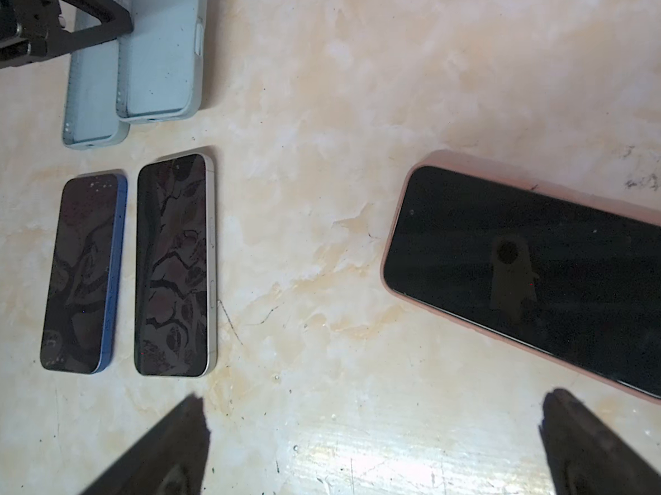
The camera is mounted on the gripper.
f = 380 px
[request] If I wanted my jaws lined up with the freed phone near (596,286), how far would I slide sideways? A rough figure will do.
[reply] Right by 11 centimetres.
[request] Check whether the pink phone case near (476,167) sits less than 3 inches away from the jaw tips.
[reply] No.
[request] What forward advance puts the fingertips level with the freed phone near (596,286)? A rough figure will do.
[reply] 8 centimetres.
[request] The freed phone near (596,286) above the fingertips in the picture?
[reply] Yes.
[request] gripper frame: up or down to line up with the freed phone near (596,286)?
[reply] Down.
